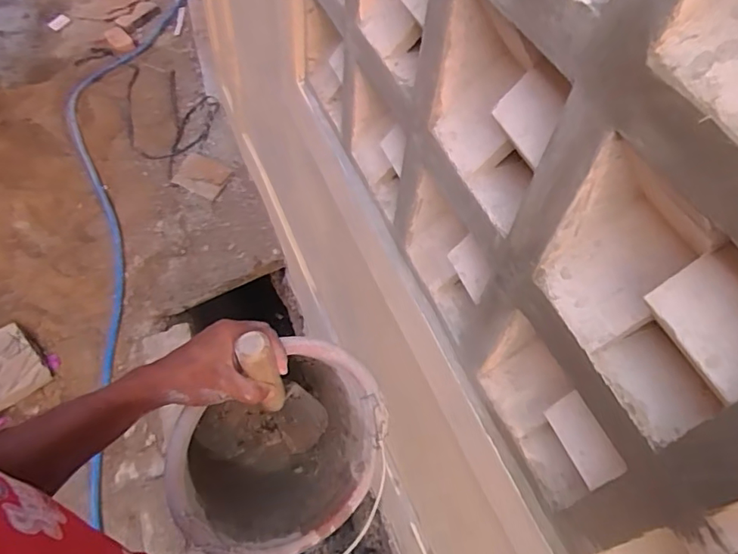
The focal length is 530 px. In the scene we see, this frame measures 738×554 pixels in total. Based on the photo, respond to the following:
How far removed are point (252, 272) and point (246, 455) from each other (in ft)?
3.000

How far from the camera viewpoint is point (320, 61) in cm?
86.4

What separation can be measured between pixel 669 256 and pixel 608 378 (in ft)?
0.327

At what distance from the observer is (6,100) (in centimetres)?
170.0

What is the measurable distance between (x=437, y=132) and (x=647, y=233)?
0.767 ft

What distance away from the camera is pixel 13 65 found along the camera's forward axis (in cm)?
206.6

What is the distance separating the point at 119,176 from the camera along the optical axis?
1667 millimetres

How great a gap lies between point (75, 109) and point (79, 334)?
2.492 ft

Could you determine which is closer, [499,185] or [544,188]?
[544,188]

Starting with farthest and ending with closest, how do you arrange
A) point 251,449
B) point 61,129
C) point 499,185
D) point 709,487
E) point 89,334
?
point 61,129
point 89,334
point 251,449
point 499,185
point 709,487

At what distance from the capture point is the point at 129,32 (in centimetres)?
202.6

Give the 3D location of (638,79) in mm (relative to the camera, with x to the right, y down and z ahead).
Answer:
(150, -110, 296)

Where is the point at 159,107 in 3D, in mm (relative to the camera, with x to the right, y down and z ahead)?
(-713, -576, 1811)

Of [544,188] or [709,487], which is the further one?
[544,188]

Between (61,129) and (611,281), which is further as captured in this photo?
(61,129)

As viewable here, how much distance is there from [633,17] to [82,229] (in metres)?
1.612

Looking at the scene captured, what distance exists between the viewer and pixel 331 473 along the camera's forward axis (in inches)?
25.97

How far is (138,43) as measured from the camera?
2.022 meters

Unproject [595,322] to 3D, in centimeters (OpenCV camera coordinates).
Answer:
(17.5, 3.5, 41.0)

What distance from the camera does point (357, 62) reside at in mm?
692

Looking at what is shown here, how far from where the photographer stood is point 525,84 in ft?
1.419

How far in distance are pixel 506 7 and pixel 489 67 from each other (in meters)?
0.119

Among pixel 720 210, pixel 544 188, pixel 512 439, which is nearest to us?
pixel 720 210
